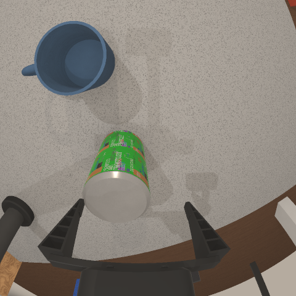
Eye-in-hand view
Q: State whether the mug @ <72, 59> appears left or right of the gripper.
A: The mug @ <72, 59>? left.
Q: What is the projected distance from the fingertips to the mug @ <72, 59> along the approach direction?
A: Roughly 12.9cm.
